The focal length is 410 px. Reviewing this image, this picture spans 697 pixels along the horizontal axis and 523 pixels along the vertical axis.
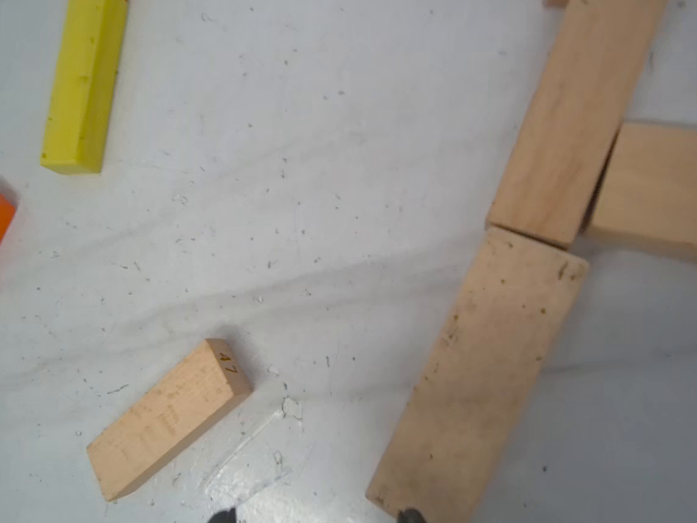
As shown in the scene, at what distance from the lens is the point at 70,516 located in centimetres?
17.2

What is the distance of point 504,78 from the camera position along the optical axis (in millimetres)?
151

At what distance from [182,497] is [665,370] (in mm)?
174

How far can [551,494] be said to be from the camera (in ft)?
0.398

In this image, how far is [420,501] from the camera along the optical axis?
118mm

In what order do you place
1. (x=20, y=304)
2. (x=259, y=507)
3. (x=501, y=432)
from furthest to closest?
(x=20, y=304)
(x=259, y=507)
(x=501, y=432)

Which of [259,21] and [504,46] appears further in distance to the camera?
[259,21]

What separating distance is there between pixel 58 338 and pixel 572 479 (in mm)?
227

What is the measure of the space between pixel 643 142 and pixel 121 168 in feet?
0.691

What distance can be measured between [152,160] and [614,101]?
0.184m

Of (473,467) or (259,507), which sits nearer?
(473,467)

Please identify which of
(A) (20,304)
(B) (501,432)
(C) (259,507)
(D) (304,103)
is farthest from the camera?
(A) (20,304)

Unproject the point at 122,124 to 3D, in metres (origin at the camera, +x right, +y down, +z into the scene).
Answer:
(-0.116, -0.065, 0.207)

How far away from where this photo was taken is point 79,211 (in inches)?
8.10

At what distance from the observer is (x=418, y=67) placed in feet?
0.532

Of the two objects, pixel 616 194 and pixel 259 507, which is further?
pixel 259 507

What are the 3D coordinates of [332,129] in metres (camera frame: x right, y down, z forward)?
(-0.007, -0.048, 0.168)

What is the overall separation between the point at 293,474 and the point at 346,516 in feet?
0.077

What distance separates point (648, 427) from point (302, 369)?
4.24 inches

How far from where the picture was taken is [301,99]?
6.93 inches

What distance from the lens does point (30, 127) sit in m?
0.231

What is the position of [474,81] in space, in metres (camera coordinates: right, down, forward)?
(0.044, -0.058, 0.154)

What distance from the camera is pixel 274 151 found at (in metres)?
0.175
